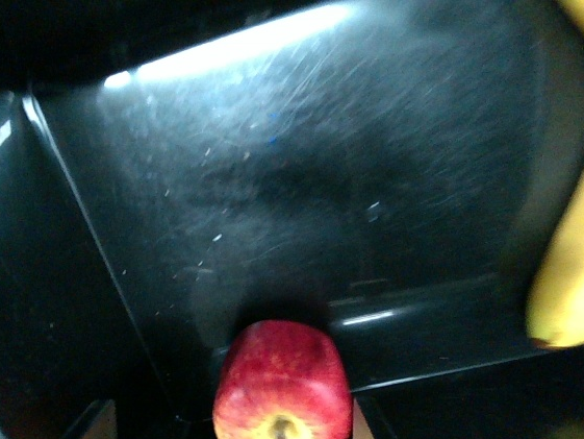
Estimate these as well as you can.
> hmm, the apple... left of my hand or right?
right
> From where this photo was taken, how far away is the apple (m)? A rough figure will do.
0.18 meters
